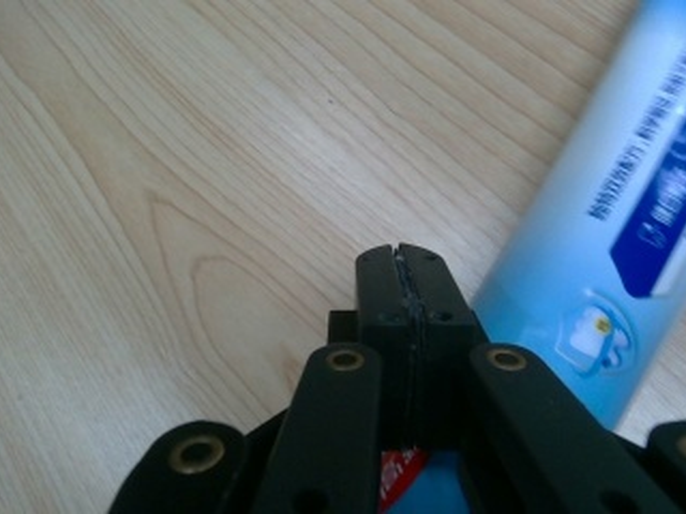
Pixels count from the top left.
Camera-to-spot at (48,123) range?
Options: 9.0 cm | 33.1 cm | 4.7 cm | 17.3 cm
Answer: 17.3 cm
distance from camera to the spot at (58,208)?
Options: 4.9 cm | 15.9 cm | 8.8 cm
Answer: 15.9 cm
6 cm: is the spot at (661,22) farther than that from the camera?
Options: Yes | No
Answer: Yes
